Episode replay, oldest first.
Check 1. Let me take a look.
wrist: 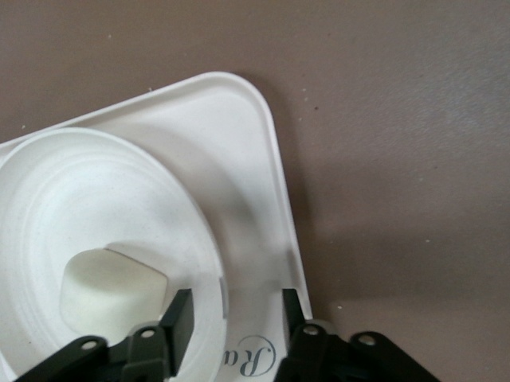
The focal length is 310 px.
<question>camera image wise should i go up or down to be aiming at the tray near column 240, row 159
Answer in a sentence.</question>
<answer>Head up to aim at the tray near column 240, row 159.</answer>
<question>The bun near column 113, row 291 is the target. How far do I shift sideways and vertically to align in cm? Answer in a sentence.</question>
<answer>That's 7.0 cm to the left and 0.4 cm up.</answer>
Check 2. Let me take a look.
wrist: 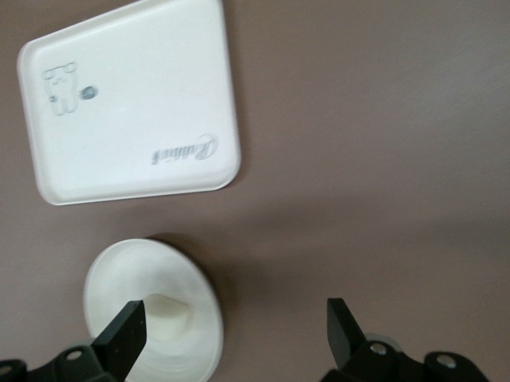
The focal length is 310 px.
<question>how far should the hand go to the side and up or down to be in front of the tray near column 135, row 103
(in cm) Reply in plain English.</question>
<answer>13.1 cm to the left and 14.2 cm up, then it's aligned.</answer>
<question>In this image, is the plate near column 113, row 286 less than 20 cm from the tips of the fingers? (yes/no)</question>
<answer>no</answer>
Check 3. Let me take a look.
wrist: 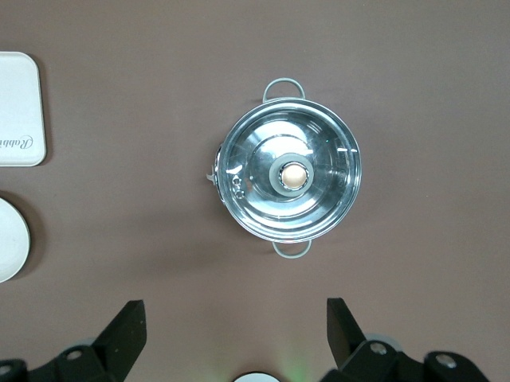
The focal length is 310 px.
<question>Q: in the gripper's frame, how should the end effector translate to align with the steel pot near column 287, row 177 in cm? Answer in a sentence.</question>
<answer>The move is 6.1 cm to the right and 4.6 cm up.</answer>
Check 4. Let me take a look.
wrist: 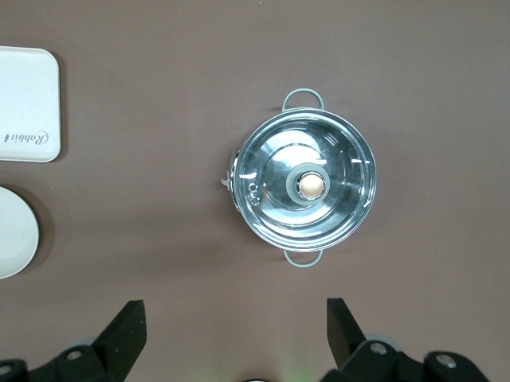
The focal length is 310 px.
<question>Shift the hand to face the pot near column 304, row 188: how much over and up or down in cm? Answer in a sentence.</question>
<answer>Shift it 8.7 cm to the right and 3.0 cm up.</answer>
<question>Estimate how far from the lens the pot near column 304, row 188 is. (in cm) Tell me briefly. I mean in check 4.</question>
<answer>47.2 cm, roughly.</answer>
